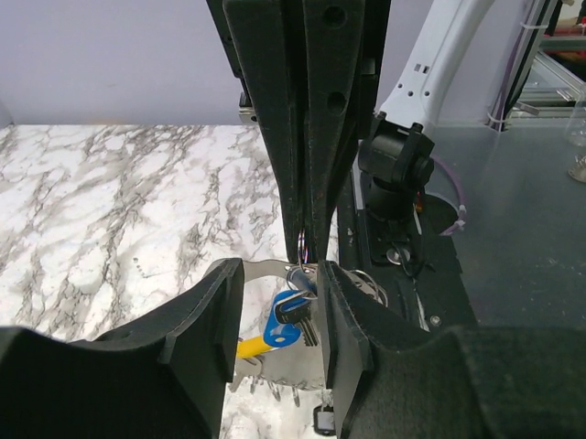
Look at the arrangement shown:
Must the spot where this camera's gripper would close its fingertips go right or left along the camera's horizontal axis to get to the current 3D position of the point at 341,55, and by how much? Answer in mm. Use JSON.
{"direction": "right", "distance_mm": 24}

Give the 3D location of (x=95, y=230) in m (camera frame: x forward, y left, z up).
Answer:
(0.528, 0.297, -0.009)

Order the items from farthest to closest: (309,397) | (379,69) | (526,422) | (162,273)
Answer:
(162,273) → (309,397) → (379,69) → (526,422)

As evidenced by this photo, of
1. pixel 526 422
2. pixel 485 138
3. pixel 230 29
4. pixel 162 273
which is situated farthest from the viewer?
pixel 485 138

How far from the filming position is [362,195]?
1.869 ft

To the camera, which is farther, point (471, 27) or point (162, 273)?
point (162, 273)

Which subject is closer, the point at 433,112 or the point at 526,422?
the point at 526,422

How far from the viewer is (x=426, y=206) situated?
0.550 meters

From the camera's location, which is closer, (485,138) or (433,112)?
(433,112)

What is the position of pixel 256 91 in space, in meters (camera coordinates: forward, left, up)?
(0.149, 0.016, 0.055)

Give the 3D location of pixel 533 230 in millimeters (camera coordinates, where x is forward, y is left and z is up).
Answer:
(507, -338, -10)

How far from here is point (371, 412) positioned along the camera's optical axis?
60 millimetres

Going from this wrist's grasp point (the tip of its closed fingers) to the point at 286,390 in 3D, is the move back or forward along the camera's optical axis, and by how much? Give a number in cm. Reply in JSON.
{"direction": "forward", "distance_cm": 20.6}

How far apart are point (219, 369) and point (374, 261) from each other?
0.386 m

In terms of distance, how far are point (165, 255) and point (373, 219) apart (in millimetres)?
296

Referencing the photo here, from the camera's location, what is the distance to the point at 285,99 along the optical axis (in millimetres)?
150

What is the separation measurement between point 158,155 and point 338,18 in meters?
0.606

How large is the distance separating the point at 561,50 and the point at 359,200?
95.6cm

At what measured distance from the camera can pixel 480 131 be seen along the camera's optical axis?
70.6 cm

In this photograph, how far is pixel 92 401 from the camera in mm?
46

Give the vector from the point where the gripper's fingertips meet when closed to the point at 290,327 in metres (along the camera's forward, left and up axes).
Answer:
(0.053, -0.004, -0.040)

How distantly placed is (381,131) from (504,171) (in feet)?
1.016

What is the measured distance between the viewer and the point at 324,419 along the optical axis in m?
0.332

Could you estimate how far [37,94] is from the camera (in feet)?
2.476

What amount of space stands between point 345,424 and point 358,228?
452 millimetres

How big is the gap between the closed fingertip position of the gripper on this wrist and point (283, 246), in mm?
348

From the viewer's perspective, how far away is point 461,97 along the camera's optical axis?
27.65 inches
